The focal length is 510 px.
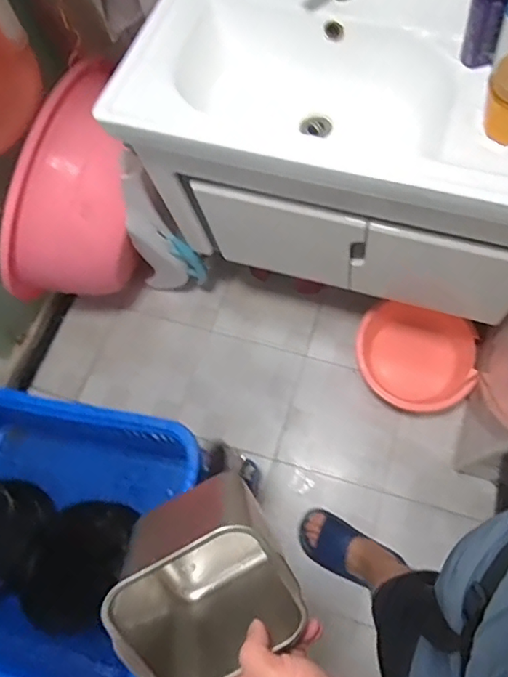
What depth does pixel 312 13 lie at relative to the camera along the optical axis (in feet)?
2.890

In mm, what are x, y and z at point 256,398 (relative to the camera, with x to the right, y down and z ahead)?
(16, 155, 1436)

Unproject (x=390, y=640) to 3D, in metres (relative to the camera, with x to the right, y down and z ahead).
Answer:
(0.195, 0.414, 0.746)

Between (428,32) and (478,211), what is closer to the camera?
(478,211)

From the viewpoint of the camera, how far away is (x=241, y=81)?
0.966 meters

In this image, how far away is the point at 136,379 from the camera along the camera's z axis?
1.469 metres

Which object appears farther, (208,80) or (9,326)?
(9,326)

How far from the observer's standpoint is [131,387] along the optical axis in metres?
1.472

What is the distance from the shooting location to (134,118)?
85.8 cm

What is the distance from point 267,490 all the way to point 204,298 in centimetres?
59.0

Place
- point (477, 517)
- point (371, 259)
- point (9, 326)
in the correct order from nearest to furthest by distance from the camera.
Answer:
point (371, 259)
point (477, 517)
point (9, 326)

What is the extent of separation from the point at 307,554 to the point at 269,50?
45.22 inches

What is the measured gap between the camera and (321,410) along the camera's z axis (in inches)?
55.00

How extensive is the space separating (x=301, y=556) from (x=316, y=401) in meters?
0.374

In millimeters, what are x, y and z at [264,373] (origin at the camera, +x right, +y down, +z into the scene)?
(36, 87, 1433)

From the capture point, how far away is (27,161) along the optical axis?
1.153 metres

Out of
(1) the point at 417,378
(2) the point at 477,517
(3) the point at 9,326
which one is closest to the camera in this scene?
(2) the point at 477,517

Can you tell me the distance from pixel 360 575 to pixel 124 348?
83.5 centimetres

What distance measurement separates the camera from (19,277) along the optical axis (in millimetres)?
1276

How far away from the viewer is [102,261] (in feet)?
4.184

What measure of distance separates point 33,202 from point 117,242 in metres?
0.193

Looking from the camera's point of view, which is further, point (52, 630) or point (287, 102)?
point (52, 630)

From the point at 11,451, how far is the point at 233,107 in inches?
38.88
